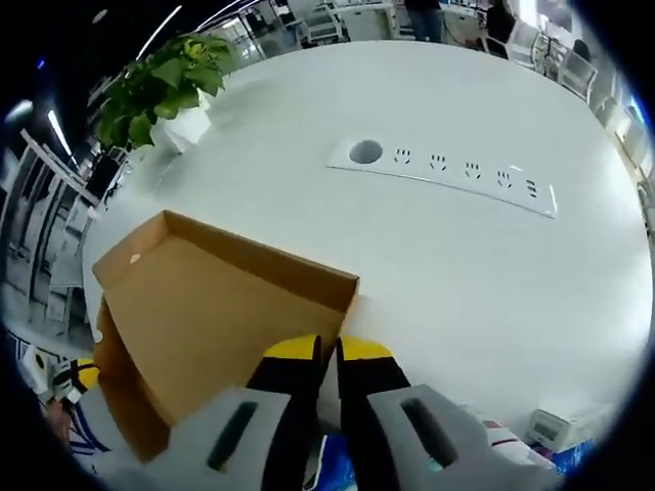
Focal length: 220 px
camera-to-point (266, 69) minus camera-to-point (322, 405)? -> 408 mm.
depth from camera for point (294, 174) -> 259 mm.
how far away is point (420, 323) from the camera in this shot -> 154 mm.
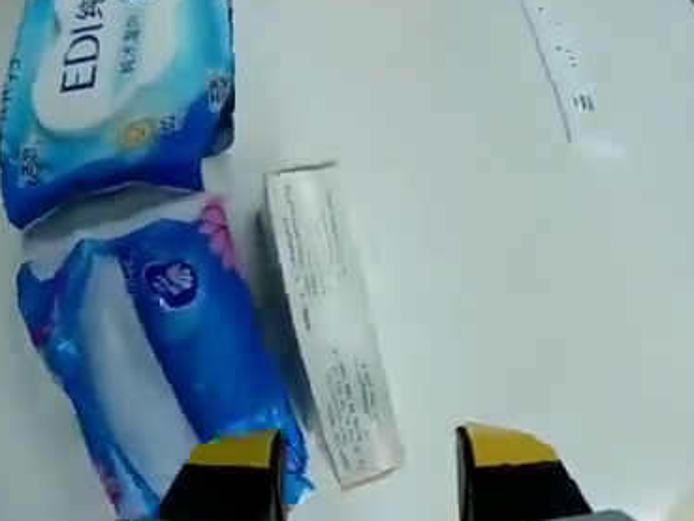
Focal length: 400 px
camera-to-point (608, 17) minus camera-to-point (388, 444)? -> 159 mm.
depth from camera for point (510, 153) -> 234 mm.
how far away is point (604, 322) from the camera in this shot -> 253 mm.
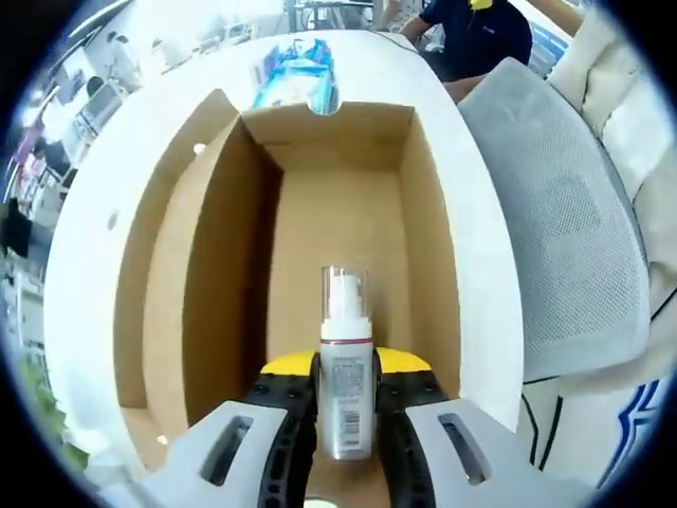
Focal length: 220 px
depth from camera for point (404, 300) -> 192 mm.
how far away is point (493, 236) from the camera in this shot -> 217 mm.
